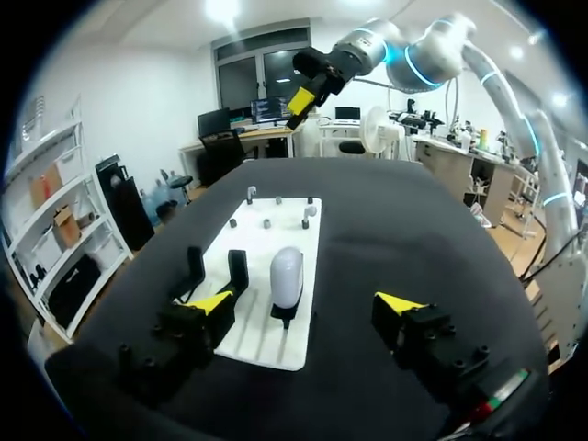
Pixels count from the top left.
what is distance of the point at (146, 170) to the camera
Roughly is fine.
169 cm
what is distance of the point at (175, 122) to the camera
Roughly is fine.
202 cm
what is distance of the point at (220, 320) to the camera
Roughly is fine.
9 cm
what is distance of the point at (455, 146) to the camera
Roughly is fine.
111 cm
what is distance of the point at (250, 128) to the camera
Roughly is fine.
241 cm
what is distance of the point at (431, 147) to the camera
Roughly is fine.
118 cm
